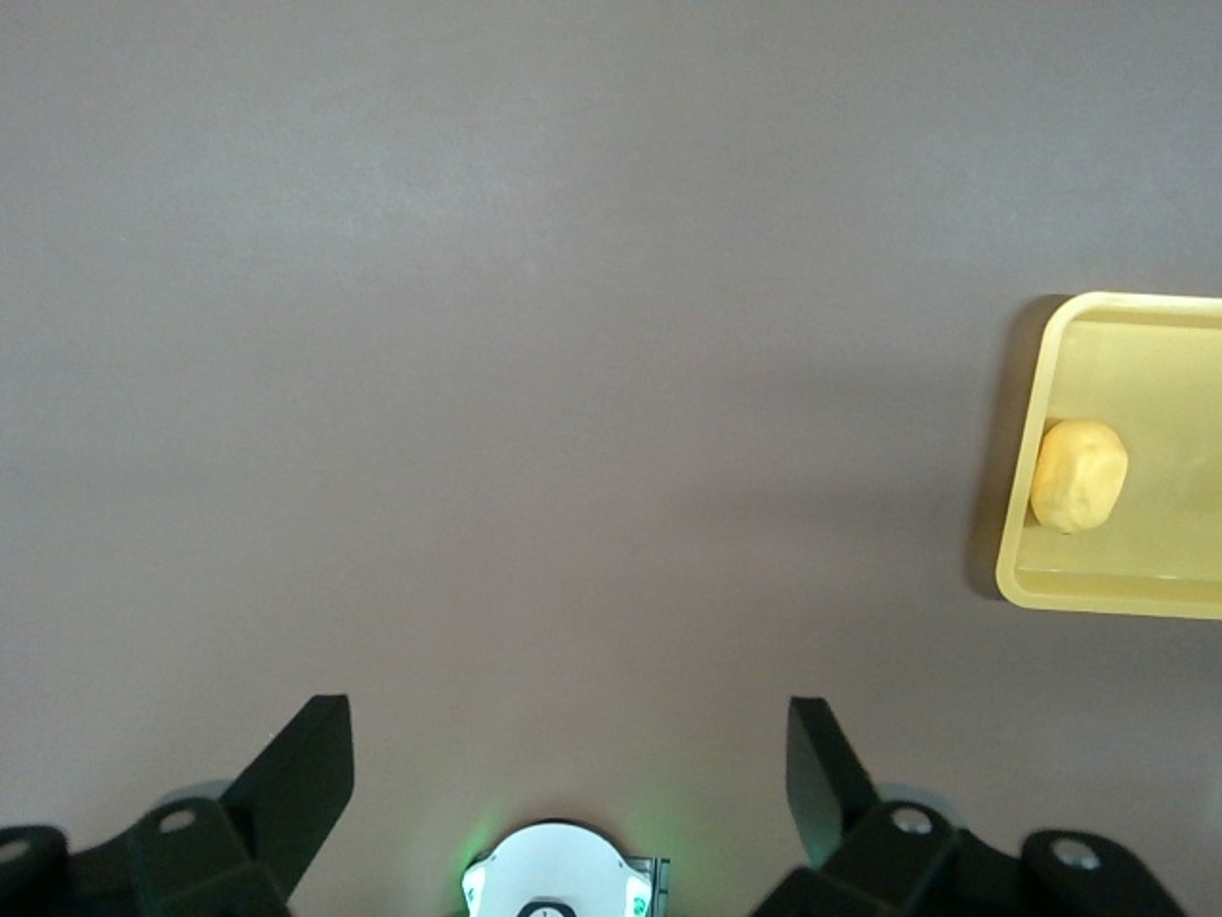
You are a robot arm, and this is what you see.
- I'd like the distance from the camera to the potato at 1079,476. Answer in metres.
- 0.547 metres
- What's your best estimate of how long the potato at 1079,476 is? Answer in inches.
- 3.5 inches
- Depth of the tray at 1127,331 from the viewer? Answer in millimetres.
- 563 millimetres
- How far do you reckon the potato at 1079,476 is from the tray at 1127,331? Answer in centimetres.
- 12.2 centimetres
